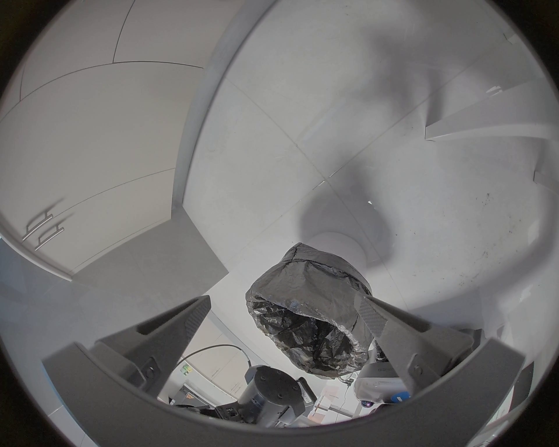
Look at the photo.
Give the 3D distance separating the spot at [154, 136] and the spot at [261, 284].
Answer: 48.5 cm.
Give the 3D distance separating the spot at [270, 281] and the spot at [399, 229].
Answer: 30.4 cm.
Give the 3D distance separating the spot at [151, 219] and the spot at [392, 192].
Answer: 95.8 cm.
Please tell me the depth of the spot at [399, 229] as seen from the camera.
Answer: 29.0 cm.
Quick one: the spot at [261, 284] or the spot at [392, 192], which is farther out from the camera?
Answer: The spot at [392, 192].
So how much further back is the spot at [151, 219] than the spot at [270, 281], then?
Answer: 39.7 cm.
